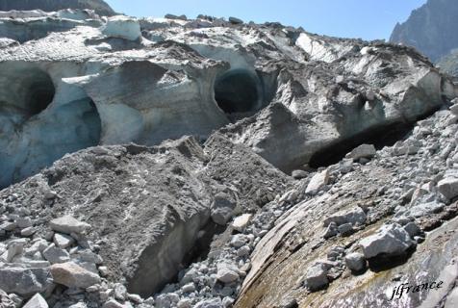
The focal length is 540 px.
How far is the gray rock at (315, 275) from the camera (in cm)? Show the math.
Opposite edges: (316, 263), (316, 290)
Real size: about 27.9 cm
Size in the image = 290 - 263 = 27 px
Depth = focal length * real size / size in the image = 540 * 27.9 / 27 = 558.0 cm
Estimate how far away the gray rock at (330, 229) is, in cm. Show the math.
Opposite edges: (334, 222), (326, 239)
Real size: about 23.3 cm
Size in the image = sqrt((334 - 326)^2 + (239 - 222)^2) = 19 px
Depth = focal length * real size / size in the image = 540 * 23.3 / 19 = 662.2 cm
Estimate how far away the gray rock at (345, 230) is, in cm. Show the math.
Opposite edges: (337, 229), (352, 229)
Real size: about 18.2 cm
Size in the image = 352 - 337 = 15 px
Depth = focal length * real size / size in the image = 540 * 18.2 / 15 = 655.2 cm
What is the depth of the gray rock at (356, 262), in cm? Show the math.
Opposite edges: (344, 261), (366, 261)
Real size: about 20.6 cm
Size in the image = 366 - 344 = 22 px
Depth = focal length * real size / size in the image = 540 * 20.6 / 22 = 505.6 cm
